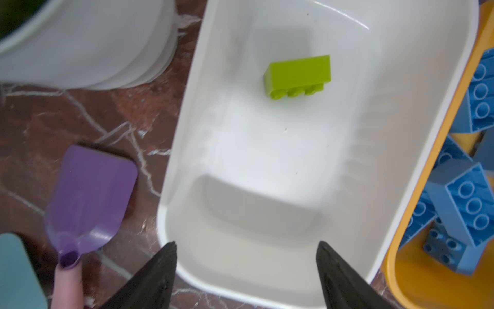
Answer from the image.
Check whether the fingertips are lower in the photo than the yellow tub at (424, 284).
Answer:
Nope
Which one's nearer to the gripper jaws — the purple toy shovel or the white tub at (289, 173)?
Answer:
white tub
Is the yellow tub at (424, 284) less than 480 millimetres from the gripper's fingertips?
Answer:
Yep
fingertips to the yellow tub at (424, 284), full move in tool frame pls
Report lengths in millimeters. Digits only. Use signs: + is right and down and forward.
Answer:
172, 91, 32
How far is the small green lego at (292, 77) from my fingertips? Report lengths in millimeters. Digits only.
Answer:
121
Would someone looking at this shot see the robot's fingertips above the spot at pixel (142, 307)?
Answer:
Yep
